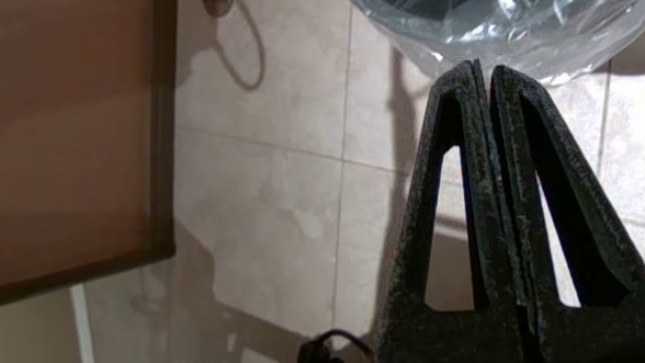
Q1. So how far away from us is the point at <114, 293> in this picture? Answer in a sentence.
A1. The camera is separated from the point at <114, 293> by 1199 millimetres.

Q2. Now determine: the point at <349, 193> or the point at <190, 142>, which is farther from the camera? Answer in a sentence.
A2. Of the pair the point at <349, 193> and the point at <190, 142>, the one farther out is the point at <190, 142>.

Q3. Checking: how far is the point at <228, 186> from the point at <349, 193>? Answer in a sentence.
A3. distance from the point at <228, 186> to the point at <349, 193> is roughly 210 millimetres

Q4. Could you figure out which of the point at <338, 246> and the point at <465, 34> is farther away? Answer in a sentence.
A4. Between the point at <338, 246> and the point at <465, 34>, the more distant from the lens is the point at <338, 246>.

